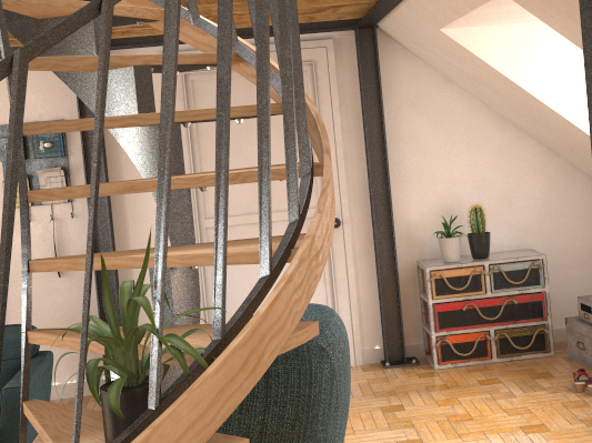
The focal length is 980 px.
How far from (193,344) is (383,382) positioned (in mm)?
3813

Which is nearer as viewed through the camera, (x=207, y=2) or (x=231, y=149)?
(x=207, y=2)

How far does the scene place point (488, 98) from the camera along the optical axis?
21.7 ft

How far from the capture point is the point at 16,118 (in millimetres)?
2324

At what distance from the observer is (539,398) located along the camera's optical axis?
5.76 meters

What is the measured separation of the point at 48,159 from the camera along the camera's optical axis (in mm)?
6789

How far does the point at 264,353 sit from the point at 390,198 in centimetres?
421

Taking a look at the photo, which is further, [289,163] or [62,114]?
[62,114]

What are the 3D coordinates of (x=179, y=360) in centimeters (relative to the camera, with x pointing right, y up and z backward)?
(-30, -35, -255)

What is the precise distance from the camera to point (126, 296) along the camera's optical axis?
2.69 metres

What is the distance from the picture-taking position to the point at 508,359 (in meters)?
6.67

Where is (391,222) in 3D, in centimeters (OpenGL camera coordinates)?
(67, -1, -683)

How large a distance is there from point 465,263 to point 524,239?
0.65 metres

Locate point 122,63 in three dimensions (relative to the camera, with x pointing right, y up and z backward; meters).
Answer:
(-0.64, 0.58, -3.63)

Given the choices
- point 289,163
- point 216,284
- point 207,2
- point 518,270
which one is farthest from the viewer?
point 518,270

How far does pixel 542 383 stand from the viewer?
6.06 meters

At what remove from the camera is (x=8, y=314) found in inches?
271

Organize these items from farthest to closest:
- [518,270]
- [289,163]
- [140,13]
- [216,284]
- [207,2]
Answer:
[518,270] → [207,2] → [140,13] → [289,163] → [216,284]

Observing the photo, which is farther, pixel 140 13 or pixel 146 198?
pixel 146 198

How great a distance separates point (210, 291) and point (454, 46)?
8.05 feet

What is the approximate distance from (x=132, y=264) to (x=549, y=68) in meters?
3.34

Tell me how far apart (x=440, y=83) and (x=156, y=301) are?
185 inches

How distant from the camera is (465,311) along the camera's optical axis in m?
6.63
